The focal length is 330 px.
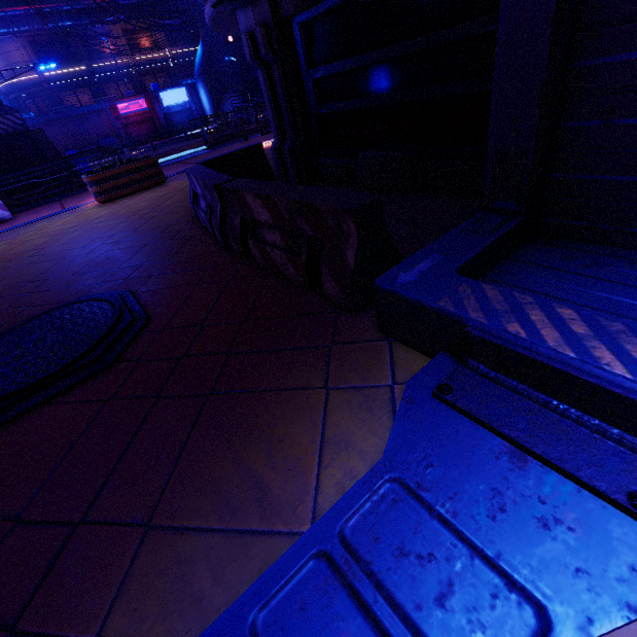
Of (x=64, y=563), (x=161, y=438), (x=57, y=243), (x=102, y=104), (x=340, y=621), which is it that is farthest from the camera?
(x=102, y=104)

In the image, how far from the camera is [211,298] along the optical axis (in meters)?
3.63

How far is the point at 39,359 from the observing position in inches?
123

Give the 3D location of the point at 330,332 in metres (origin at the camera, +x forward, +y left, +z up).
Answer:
(2.73, -0.10, -0.12)

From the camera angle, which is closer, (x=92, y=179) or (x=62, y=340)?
(x=62, y=340)

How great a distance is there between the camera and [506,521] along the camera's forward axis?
1368mm

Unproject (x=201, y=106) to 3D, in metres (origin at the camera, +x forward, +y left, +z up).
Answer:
(42.29, 15.25, 27.58)

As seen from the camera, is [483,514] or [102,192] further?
[102,192]

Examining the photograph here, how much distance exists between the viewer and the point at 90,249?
6252mm

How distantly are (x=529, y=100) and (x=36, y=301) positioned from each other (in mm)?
6133

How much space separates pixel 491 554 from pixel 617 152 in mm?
2659

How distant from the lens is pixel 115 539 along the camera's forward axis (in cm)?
171

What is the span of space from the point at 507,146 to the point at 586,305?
136cm

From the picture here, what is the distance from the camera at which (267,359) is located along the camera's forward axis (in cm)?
262

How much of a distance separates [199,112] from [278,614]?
170 ft

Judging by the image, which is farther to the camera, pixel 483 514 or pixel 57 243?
pixel 57 243

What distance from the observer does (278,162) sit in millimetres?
7002

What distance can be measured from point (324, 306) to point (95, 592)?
7.68 ft

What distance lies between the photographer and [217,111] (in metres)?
42.0

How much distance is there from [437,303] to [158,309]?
3.03 metres

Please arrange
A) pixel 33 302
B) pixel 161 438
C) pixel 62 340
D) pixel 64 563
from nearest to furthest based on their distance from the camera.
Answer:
pixel 64 563
pixel 161 438
pixel 62 340
pixel 33 302

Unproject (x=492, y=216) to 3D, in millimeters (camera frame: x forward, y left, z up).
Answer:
(2858, -1505, 885)

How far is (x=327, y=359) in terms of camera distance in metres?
2.48
